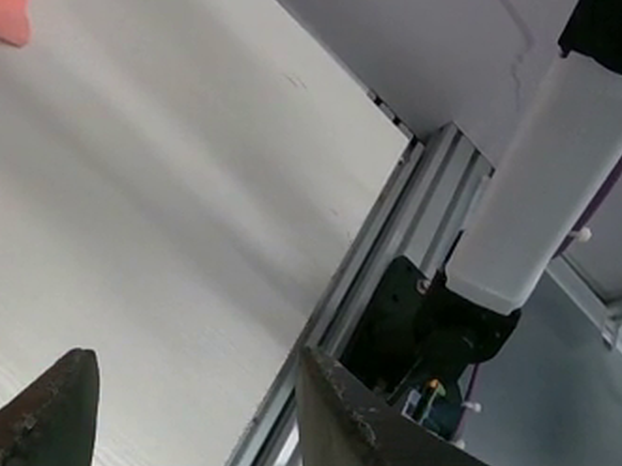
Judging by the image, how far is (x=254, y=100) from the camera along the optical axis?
26.68 inches

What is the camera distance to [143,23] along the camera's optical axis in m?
0.627

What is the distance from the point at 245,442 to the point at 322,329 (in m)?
0.128

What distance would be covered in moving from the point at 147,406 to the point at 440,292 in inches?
8.86

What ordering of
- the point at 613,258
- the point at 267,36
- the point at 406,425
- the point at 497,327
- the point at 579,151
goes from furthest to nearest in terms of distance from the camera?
the point at 613,258 > the point at 267,36 > the point at 497,327 > the point at 579,151 > the point at 406,425

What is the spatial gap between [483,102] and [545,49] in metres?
0.086

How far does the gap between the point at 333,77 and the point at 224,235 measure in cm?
24.4

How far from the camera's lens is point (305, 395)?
0.140 meters

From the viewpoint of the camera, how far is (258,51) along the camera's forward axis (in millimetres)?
703

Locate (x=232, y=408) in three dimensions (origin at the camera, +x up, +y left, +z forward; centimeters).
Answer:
(-13.2, 5.9, 54.2)

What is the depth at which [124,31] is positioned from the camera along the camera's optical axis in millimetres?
610

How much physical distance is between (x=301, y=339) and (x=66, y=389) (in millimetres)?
505

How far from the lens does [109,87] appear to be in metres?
0.580

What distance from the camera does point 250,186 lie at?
63.5 centimetres

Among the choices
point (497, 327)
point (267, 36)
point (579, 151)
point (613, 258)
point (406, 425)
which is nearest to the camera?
point (406, 425)

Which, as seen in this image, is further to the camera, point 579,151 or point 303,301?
point 303,301

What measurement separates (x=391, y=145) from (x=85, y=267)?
378mm

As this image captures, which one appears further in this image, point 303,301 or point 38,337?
point 303,301

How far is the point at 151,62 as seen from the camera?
24.28 inches

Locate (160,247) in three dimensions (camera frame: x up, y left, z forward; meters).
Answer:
(-0.011, 0.116, 0.555)

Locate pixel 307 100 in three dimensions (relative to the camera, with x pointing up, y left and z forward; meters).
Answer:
(0.127, 0.006, 0.723)

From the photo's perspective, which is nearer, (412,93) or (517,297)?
(517,297)

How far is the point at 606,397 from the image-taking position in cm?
84.7
